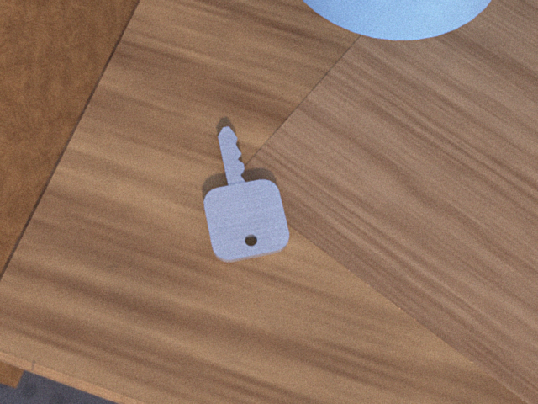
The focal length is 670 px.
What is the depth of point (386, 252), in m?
0.216
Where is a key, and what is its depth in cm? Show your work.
Position in the image: (244, 210)
Endpoints: (204, 199), (275, 185)
Size in the image = √((275 - 204)² + (199 - 185)²) = 72 px
Physical size ≈ 2.4 cm
Distance = focal length · physical size / size in the image = 670 · 2.4 / 72 = 22.3 cm
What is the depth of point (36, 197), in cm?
72.3
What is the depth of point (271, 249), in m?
0.212
